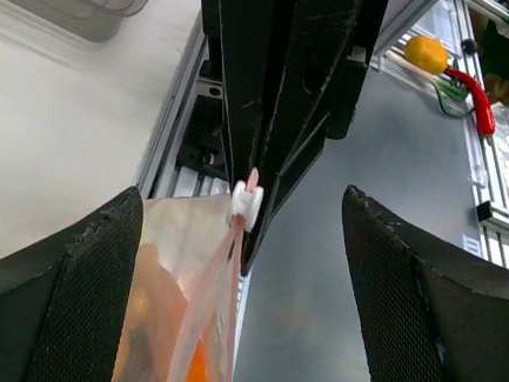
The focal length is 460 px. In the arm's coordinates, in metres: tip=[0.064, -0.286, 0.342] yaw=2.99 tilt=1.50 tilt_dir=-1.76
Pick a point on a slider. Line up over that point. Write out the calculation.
Slider: at (245, 200)
Where the gripper would land: (84, 362)
Gap right in the picture ~ 0.008 m
Gap up in the picture ~ 0.007 m
Picture right, in the arm's axes = (cos(yaw), sin(yaw)) = (cos(2.99), sin(2.99)) = (-0.989, 0.151)
Picture up, in the arm's axes = (-sin(yaw), cos(yaw)) = (-0.151, -0.989)
Move = gap right * picture right + gap up * picture up = 0.008 * (-0.989, 0.151) + 0.007 * (-0.151, -0.989) = (-0.009, -0.006) m
Target = tip + move = (0.064, -0.286) + (-0.009, -0.006) = (0.055, -0.292) m
Length of the move = sqrt((-0.009)**2 + (-0.006)**2) = 0.011 m
Lined up before the move (within 0.02 m)? 0.011 < 0.02, so yes
